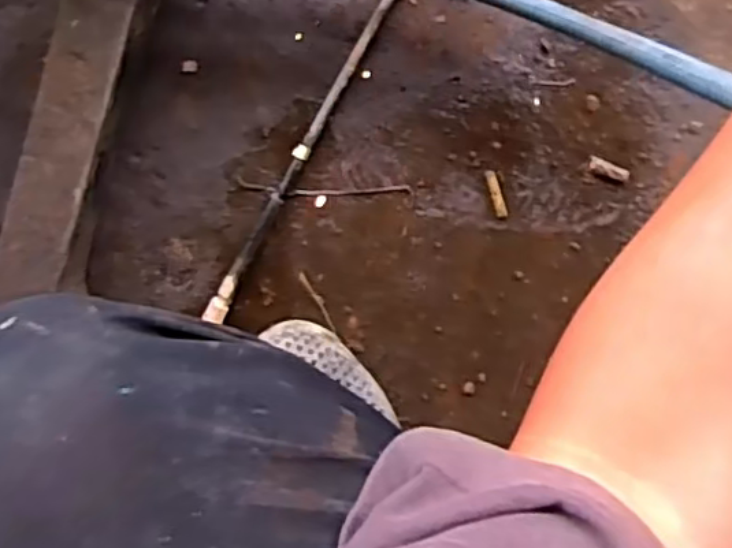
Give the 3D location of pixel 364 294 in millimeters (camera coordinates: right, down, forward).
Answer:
(-1, 13, 644)

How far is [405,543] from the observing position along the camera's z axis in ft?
0.887

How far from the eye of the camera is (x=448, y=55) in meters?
0.618

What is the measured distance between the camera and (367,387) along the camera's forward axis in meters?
0.628

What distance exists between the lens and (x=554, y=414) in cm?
33.5

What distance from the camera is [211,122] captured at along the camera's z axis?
2.022ft

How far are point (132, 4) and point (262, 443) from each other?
376mm

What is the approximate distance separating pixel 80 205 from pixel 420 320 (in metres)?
0.273

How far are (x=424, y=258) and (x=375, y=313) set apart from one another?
0.058 m

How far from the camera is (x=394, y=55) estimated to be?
61.4 centimetres

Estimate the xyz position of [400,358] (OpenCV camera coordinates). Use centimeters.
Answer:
(2.7, 6.4, 66.0)

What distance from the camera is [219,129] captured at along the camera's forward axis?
61.7 centimetres

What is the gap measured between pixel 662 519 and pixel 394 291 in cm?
34.9

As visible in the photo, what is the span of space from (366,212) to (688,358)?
1.176 feet

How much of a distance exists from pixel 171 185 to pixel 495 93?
263 millimetres

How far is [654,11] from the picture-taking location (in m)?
0.615

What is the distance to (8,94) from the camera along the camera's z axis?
0.612 m

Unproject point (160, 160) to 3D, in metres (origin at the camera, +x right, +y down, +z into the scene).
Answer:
(-0.161, -0.091, 0.624)
